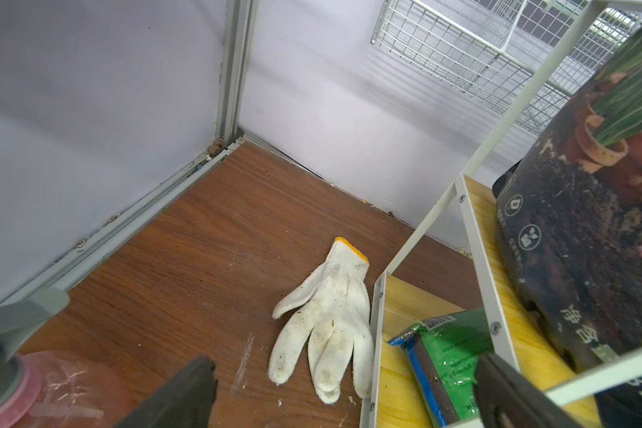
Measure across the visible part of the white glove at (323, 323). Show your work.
True size ≈ 17.1 cm
Opposite edges: (318, 395), (329, 251)
Size in the image = sqrt((329 - 318)^2 + (395 - 251)^2) = 144 px
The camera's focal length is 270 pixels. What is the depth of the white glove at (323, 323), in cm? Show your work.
Depth = focal length * true size / size in the image = 270 * 17.1 / 144 = 32.1 cm
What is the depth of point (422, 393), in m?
0.267
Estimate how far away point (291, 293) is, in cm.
33.8
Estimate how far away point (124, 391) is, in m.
0.229
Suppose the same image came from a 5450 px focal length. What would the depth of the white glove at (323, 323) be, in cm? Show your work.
Depth = focal length * true size / size in the image = 5450 * 17.1 / 144 = 647.2 cm
